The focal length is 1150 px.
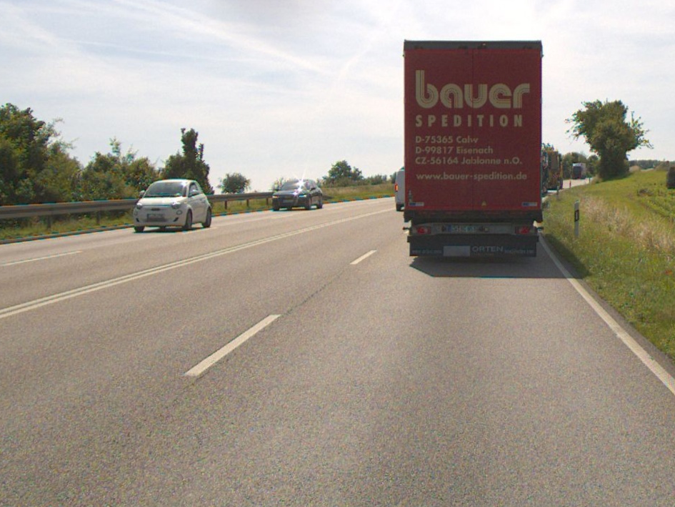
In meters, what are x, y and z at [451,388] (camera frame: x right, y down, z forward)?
(0.85, 0.96, 8.61)

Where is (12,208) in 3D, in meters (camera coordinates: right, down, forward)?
(-10.07, -1.37, 37.37)

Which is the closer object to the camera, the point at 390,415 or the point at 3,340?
the point at 390,415

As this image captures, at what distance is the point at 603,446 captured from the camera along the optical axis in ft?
21.8

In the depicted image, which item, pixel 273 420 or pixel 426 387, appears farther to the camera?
pixel 426 387

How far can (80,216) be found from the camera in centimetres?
4269

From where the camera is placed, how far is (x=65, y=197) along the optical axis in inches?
1593

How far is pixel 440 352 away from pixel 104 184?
37.0 metres

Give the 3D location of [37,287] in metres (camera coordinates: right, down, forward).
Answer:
(-4.41, 0.45, 17.78)

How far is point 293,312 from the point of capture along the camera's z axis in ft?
44.7

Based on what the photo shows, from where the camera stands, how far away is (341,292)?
52.4ft

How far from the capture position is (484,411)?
25.4ft

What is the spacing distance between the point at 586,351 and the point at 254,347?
3036 millimetres

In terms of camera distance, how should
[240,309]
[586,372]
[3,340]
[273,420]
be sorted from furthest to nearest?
1. [240,309]
2. [3,340]
3. [586,372]
4. [273,420]

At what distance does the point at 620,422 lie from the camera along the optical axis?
23.6 feet

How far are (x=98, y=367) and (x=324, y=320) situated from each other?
346cm

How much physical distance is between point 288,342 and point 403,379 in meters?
2.42

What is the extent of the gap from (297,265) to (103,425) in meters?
13.5

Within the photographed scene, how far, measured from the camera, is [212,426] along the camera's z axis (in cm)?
744

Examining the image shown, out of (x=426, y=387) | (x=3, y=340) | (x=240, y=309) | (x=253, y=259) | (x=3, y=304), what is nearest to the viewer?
(x=426, y=387)

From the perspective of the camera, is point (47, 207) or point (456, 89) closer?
point (456, 89)

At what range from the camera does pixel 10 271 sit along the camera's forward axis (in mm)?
21046

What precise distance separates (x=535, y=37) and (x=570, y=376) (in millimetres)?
12226
